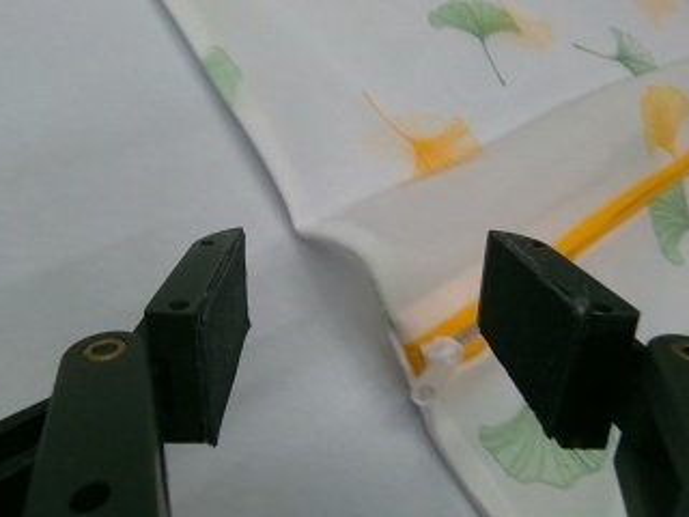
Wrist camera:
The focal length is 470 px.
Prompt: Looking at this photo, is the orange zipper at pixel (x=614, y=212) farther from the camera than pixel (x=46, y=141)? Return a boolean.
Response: True

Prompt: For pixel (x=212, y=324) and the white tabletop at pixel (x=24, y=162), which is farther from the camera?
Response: white tabletop at pixel (x=24, y=162)

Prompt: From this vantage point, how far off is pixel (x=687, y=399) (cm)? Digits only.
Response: 6.3

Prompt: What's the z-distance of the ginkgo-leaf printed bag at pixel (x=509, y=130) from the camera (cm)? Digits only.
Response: 22.7

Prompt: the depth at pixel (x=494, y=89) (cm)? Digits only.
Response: 23.7

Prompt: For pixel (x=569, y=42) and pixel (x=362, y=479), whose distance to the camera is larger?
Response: pixel (x=569, y=42)

